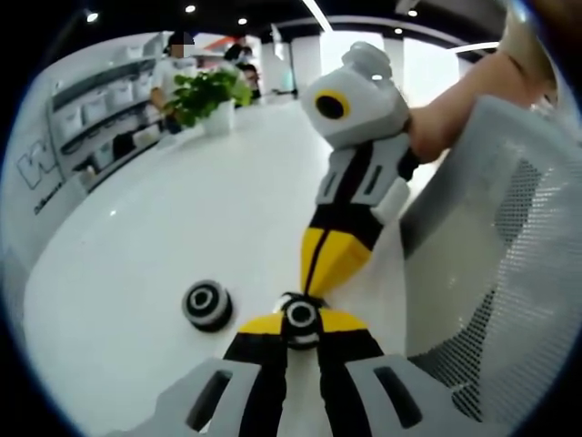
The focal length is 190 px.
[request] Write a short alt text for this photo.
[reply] Yellow-tipped grippers reach for a small round part on a white table, with a similar part and a mesh container nearby.
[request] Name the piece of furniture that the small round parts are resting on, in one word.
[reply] Table
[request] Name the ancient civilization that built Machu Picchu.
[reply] The Inca
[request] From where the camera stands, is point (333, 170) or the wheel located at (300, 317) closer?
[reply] the wheel located at (300, 317)
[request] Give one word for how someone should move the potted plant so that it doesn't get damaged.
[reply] Gently
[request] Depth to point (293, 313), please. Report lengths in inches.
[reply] 4.8 in
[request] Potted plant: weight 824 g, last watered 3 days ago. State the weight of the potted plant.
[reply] 824 g
